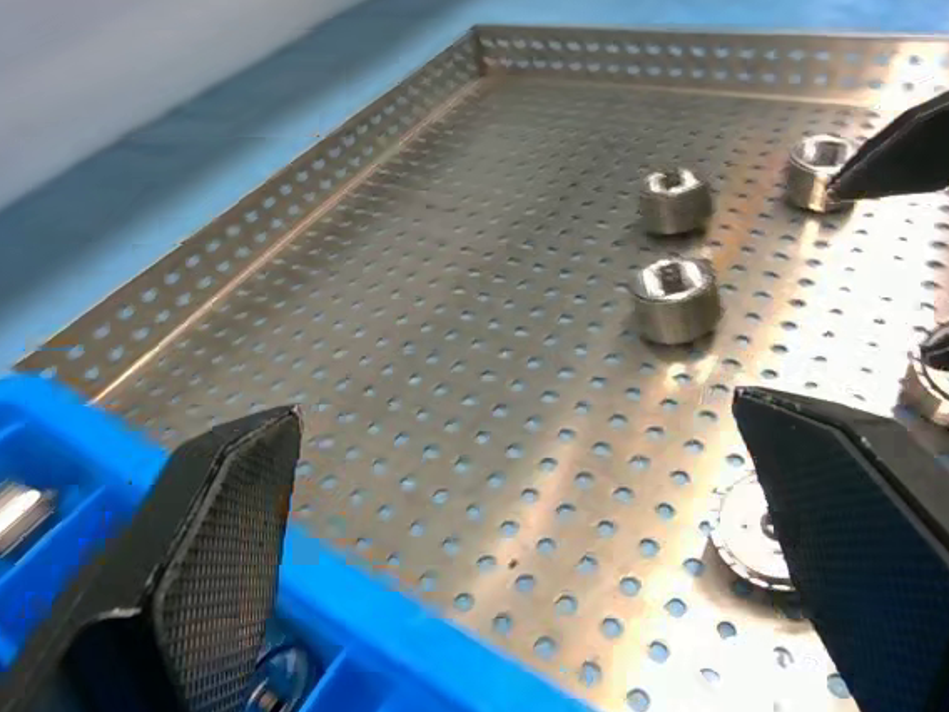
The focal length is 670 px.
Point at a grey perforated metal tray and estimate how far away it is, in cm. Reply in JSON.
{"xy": [522, 462], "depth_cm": 24.2}
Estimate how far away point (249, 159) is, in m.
0.47
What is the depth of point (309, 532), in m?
0.23
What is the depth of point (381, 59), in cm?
54.2
